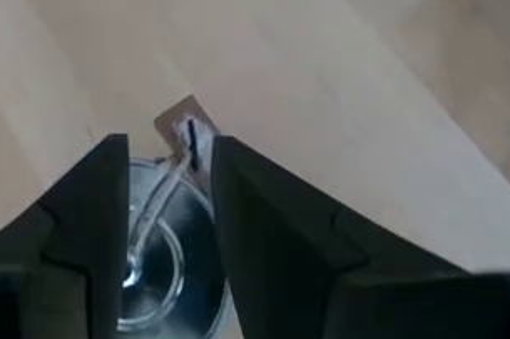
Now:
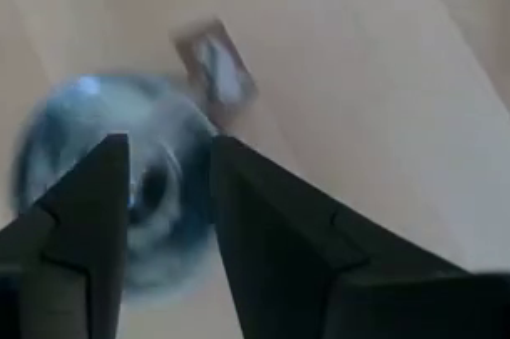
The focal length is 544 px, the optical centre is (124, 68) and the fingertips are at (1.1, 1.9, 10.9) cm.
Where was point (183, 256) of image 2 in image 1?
[201, 336]
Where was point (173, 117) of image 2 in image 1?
[166, 192]
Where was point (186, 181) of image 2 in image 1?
[186, 254]
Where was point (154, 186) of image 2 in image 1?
[156, 265]
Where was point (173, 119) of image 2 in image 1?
[165, 194]
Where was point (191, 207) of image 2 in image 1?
[195, 277]
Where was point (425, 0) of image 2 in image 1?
[373, 50]
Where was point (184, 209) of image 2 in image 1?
[188, 280]
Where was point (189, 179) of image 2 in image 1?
[189, 250]
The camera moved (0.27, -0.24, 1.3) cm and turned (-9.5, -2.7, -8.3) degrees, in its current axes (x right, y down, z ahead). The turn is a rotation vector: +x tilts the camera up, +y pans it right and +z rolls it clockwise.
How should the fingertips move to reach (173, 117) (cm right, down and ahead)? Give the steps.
In image 1: (166, 192)
Lens distortion: small
Without the rotation = (166, 192) rotated by (9.5, 2.7, 8.3) degrees = (179, 107)
Shift in y = 107 - 117 = -10 px
Pixels from centre = 107 - 68 = 39 px
Depth = (focal length × move down - pixels from centre × move ahead) / shift = (544 × (-0.24) - 39 × 1.3) / (-10) = (-130.56 - 50.7) / (-10) = -181.26 / (-10) = 18.1 cm
Right of the camera = (x - centre x) × depth / focal length = (173 - 124) × 18.1 / 544 = 1.6 cm
Down from the camera = (y - centre y) × depth / focal length = (117 - 68) × 18.1 / 544 = 1.6 cm
From the fingertips = (right, down, depth) - fingertips = (1.6, 1.6, 18.1) - (1.1, 1.9, 10.9) = (0.5, -0.3, 7.2) cm
Would closing now pinch that exact spot? no
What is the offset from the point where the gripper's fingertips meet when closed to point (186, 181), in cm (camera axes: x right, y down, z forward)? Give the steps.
In image 1: (186, 254)
Lens distortion: small
Without the rotation = (186, 254) rotated by (9.5, 2.7, 8.3) degrees = (189, 167)
Shift in y = 167 - 181 = -14 px
Pixels from centre = 167 - 68 = 99 px
Depth = (focal length × move down - pixels from centre × move ahead) / shift = (544 × (-0.24) - 99 × 1.3) / (-14) = (-130.56 - 128.7) / (-14) = -259.26 / (-14) = 18.5 cm
Right of the camera = (x - centre x) × depth / focal length = (186 - 124) × 18.5 / 544 = 2.1 cm
Down from the camera = (y - centre y) × depth / focal length = (181 - 68) × 18.5 / 544 = 3.8 cm
From the fingertips = (right, down, depth) - fingertips = (2.1, 3.8, 18.5) - (1.1, 1.9, 10.9) = (1.0, 1.9, 7.6) cm
Would closing now pinch that exact spot? no
